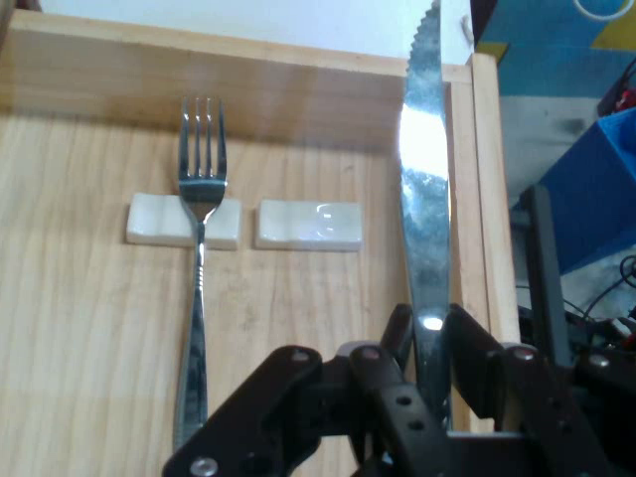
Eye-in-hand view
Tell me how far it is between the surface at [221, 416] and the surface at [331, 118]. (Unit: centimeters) 35.0
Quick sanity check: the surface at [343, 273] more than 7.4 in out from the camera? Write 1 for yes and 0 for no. 1
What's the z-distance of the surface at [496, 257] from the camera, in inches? 13.8
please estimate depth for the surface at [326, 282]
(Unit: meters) 0.424
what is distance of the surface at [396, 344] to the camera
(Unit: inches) 6.1
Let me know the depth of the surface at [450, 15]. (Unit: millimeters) 568
